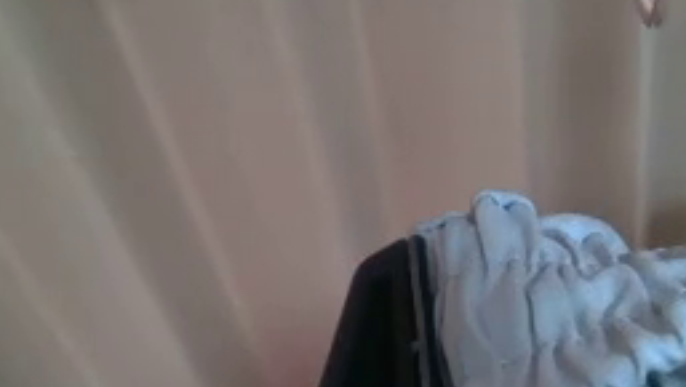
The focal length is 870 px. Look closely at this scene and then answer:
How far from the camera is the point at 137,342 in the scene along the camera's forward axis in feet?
2.661

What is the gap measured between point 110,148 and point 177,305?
176mm

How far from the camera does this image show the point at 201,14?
0.693m

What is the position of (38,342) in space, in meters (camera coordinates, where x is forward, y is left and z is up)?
(0.772, 0.270, -0.133)

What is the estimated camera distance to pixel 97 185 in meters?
0.709

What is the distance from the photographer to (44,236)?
72.0 centimetres

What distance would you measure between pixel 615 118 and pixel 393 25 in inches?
13.49

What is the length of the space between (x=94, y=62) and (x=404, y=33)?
27.8 cm

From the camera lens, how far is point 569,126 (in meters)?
0.959

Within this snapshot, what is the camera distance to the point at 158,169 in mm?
746

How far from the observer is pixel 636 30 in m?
0.937

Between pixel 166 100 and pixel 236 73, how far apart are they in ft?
0.197

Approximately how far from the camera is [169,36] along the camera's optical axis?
0.695m

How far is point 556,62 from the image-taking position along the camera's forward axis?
912 mm

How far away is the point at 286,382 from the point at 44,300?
29.8 cm

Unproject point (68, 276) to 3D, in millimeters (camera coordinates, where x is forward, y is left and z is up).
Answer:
(749, 234, -72)

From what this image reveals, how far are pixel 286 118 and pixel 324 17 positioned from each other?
9.0 centimetres

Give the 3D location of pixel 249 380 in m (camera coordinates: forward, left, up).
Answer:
(0.918, 0.099, -0.200)
